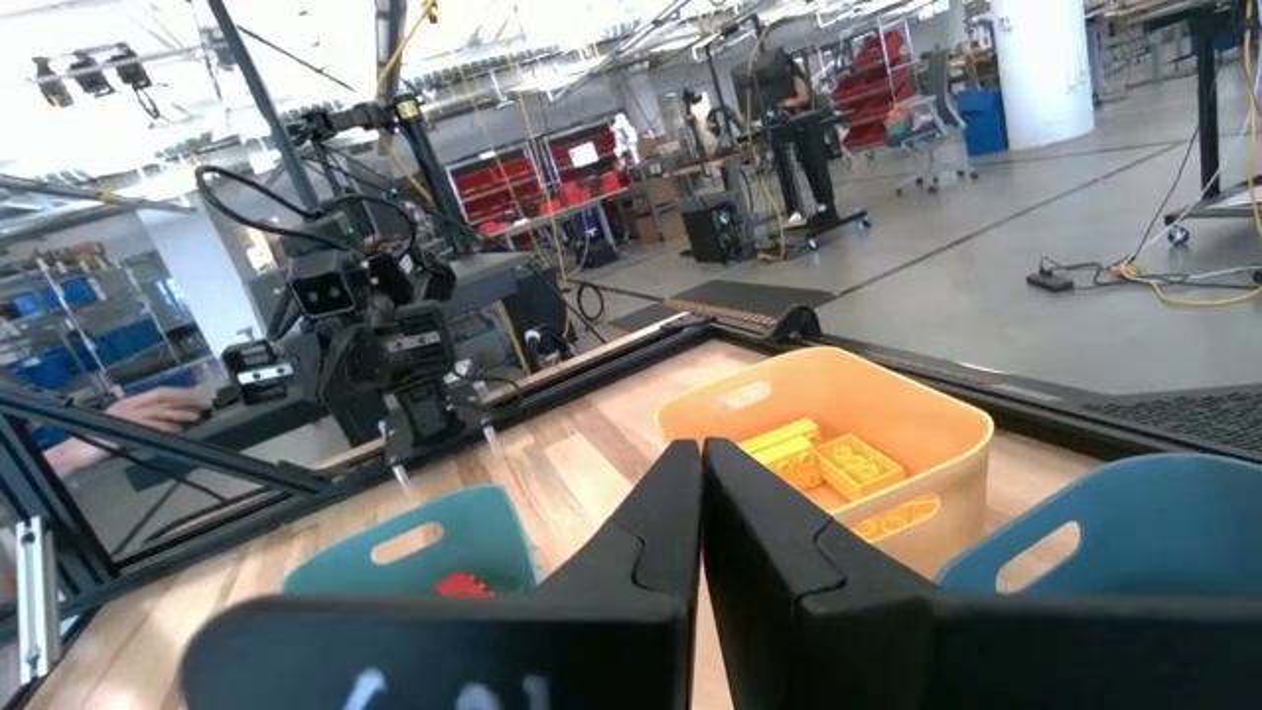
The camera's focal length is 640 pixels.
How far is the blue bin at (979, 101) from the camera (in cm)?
518.2
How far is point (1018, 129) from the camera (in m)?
5.178
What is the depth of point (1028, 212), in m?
3.905
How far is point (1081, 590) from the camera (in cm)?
25.8
